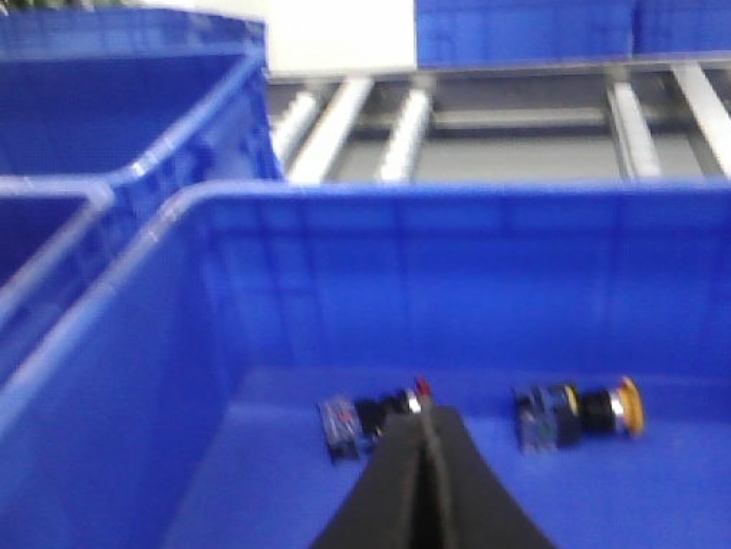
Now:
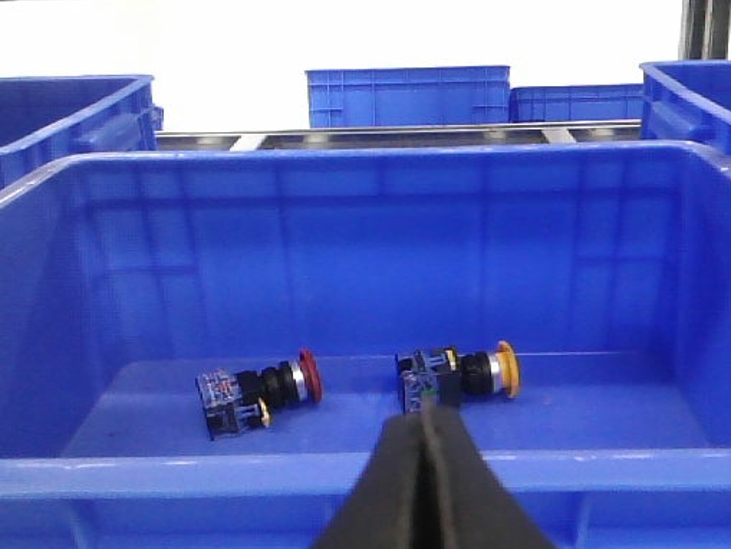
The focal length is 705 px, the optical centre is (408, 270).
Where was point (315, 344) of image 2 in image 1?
[430, 361]
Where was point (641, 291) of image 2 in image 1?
out of view
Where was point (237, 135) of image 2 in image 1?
[342, 77]
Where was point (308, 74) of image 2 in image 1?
out of view
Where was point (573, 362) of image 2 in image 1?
[702, 395]
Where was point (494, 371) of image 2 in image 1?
[617, 412]
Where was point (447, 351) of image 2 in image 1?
[566, 389]
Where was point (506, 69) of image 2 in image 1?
out of view
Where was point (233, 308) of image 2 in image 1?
[351, 327]
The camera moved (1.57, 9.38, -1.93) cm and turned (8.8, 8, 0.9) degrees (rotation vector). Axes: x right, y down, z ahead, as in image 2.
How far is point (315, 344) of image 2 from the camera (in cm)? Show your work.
In image 1: (430, 361)
Lens distortion: small
With the camera's turn undone = (430, 361) rotated by (-8.8, -8, -0.9) degrees = (333, 476)
Shift in y = 476 - 344 = 132 px
Pixels from centre = 476 - 270 = 206 px
Depth = (focal length × move down - pixels from centre × move ahead) / shift = (705 × 9.38 - 206 × (-1.93)) / 132 = (6612.9 - (-397.58)) / 132 = 7010.48 / 132 = 53.1 cm
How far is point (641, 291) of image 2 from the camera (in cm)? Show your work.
In image 1: out of view, so can't triangulate
Depth by eye ≈ 50.9 cm
